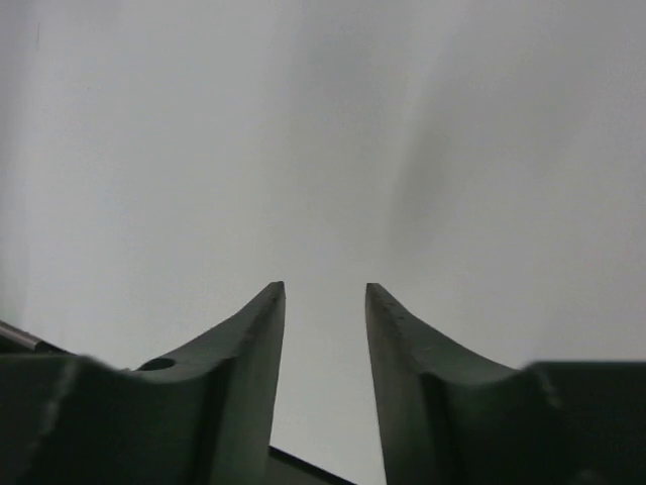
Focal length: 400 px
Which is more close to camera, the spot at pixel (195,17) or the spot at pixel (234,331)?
Of the spot at pixel (195,17) and the spot at pixel (234,331), the shallower in depth is the spot at pixel (234,331).

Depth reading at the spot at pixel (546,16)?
The spot at pixel (546,16) sits 27.5 centimeters from the camera.

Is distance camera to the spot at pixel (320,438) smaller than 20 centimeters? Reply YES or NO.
NO

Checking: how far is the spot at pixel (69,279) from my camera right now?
In this image, the depth of the spot at pixel (69,279) is roughly 42.1 centimeters.

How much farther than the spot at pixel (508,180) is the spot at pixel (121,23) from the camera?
The additional distance from the camera to the spot at pixel (121,23), beyond the spot at pixel (508,180), is 5.9 centimeters.

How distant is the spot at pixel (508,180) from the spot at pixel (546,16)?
A string stretched from the spot at pixel (546,16) to the spot at pixel (508,180) would measure 11.5 centimeters.

